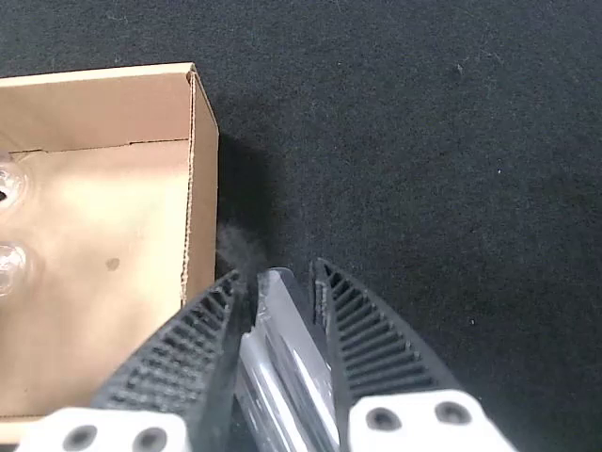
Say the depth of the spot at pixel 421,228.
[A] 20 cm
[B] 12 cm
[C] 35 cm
[A] 20 cm
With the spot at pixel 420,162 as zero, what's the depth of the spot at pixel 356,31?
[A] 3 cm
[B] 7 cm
[A] 3 cm
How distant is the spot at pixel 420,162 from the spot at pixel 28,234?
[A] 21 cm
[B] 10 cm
[A] 21 cm
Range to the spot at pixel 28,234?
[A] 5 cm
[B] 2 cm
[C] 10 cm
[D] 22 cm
[D] 22 cm
